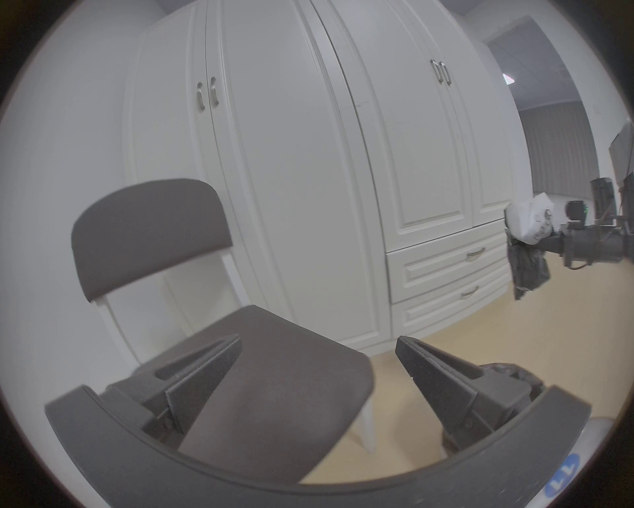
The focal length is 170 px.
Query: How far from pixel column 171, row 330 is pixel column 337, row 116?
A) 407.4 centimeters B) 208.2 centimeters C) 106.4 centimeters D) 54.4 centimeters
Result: C)
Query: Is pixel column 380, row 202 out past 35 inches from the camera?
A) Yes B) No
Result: B)
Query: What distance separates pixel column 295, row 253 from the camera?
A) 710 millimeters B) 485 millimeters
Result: B)
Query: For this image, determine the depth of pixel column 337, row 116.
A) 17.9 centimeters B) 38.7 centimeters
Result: B)
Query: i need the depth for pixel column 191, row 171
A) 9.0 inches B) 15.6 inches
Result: B)
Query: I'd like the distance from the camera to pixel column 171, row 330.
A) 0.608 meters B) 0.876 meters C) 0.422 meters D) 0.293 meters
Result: A)
